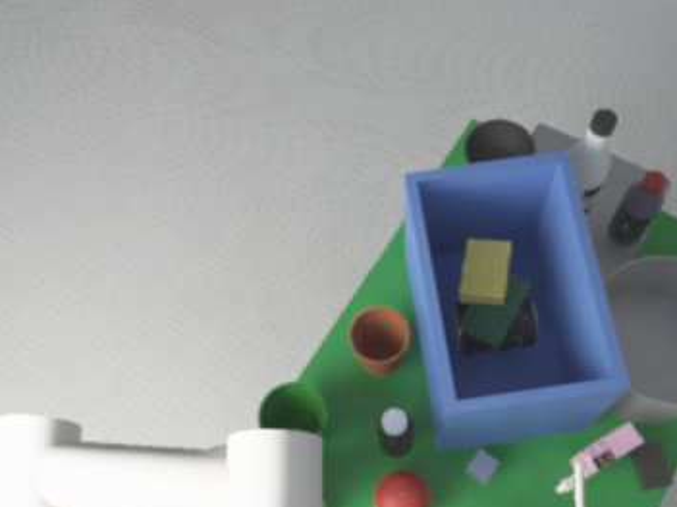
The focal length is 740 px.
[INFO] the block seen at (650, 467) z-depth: 3.0 feet
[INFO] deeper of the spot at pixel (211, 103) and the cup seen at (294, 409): the spot at pixel (211, 103)
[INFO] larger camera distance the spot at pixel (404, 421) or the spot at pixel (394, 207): the spot at pixel (394, 207)
